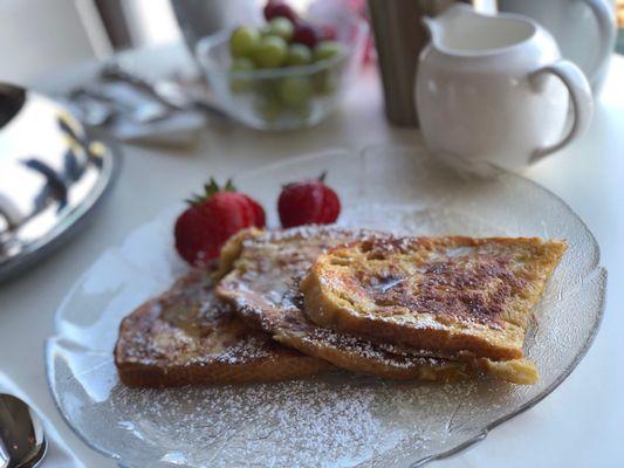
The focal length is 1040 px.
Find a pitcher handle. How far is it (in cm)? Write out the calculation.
Position in the image: (576, 100)
Edges: (566, 145), (570, 62)
Apparent span = sqrt((570 - 566)**2 + (145 - 62)**2) = 83 px
Actual span ~ 4.5 cm
Distance from the camera = focal length * actual span / apparent span = 1040 * 4.5 / 83 = 56.4 cm
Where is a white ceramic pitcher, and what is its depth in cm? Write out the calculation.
Position in the image: (498, 91)
Edges: (420, 54), (582, 131)
Apparent span = sqrt((582 - 420)**2 + (131 - 54)**2) = 179 px
Actual span ~ 10.0 cm
Distance from the camera = focal length * actual span / apparent span = 1040 * 10.0 / 179 = 58.1 cm
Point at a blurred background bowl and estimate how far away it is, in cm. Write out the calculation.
Position in the image: (282, 83)
Edges: (211, 90), (356, 69)
Apparent span = sqrt((356 - 211)**2 + (90 - 69)**2) = 147 px
Actual span ~ 9.8 cm
Distance from the camera = focal length * actual span / apparent span = 1040 * 9.8 / 147 = 69.3 cm
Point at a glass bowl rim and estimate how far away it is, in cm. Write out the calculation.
Position in the image: (271, 71)
Edges: (197, 60), (352, 54)
Apparent span = sqrt((352 - 197)**2 + (60 - 54)**2) = 155 px
Actual span ~ 10.8 cm
Distance from the camera = focal length * actual span / apparent span = 1040 * 10.8 / 155 = 72.5 cm
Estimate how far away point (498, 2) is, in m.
0.639
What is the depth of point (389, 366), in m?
0.473
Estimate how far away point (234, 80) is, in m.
0.682
